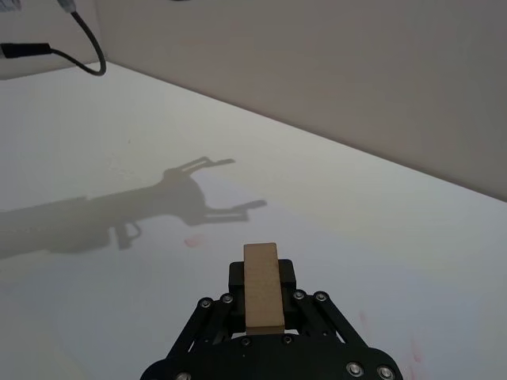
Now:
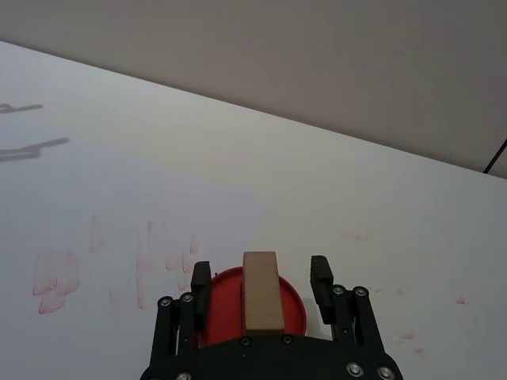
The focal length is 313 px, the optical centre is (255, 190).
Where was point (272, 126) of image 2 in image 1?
[455, 202]
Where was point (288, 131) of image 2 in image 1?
[476, 209]
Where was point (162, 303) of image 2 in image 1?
on the gripper
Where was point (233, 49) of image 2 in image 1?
[418, 116]
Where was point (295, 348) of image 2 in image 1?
on the gripper
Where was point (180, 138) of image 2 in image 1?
[365, 210]
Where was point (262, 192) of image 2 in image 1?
[470, 291]
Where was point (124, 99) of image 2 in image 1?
[299, 156]
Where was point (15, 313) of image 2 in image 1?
out of view
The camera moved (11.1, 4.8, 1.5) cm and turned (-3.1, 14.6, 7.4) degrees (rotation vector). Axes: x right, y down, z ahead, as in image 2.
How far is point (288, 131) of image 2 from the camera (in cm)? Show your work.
Same point in image 1: (476, 209)
Lens distortion: small
Corrected for the turn = (476, 209) rotated by (3.1, -14.6, -7.4) degrees = (373, 170)
Disparity in x = 373 - 288 = 85 px
Pixels from centre = 373 - 255 = 118 px
Depth = (focal length * move right - pixels from centre * move ahead) / disparity = (313 * 11.1 - 118 * 1.5) / 85 = (3474.3 - 177) / 85 = 3297.3 / 85 = 38.8 cm
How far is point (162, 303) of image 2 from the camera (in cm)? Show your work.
Same point in image 1: it moves with the camera, so can't triangulate
Depth by eye ≈ 14.7 cm
